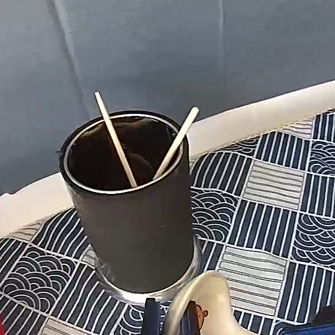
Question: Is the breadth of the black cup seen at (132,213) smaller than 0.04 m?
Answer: no

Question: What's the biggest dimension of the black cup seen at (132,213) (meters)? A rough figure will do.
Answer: 0.18 m

